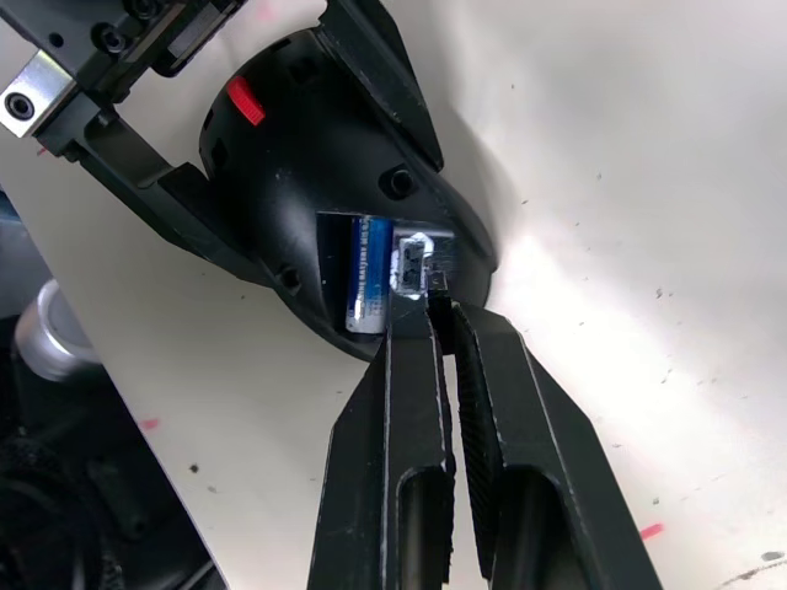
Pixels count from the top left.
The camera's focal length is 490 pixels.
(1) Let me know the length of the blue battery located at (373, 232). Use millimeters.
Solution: I'd say 31 mm.
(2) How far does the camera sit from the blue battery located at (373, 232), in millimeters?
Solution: It's about 126 mm away.
